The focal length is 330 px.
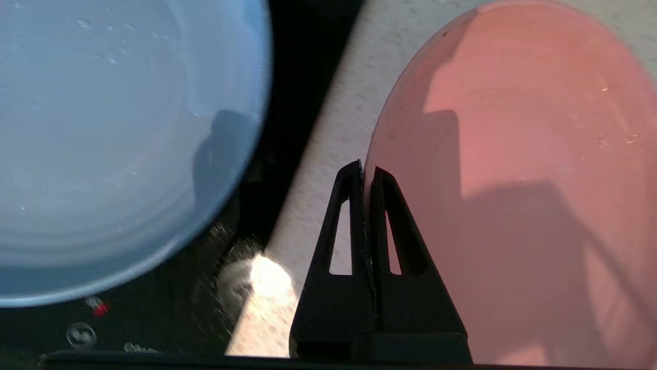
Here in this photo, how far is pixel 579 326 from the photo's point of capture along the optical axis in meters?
0.19

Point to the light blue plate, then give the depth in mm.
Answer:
(113, 143), 147 mm

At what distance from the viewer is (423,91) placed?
16.3 centimetres

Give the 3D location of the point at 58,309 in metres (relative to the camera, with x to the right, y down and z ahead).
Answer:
(-0.127, 0.056, 0.155)

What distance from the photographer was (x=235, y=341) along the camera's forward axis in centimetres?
17.1

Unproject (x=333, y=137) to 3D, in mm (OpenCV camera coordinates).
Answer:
(2, -26, 169)

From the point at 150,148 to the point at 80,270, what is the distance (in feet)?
0.19

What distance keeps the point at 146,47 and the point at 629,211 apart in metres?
0.26

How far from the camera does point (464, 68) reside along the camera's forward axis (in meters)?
0.16

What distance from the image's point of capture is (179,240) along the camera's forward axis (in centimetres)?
13.9

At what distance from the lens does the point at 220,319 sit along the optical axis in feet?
0.55

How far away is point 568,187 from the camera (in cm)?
19.1

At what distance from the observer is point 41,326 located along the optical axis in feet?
0.51

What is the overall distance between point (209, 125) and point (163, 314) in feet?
0.31

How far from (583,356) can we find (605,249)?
61mm
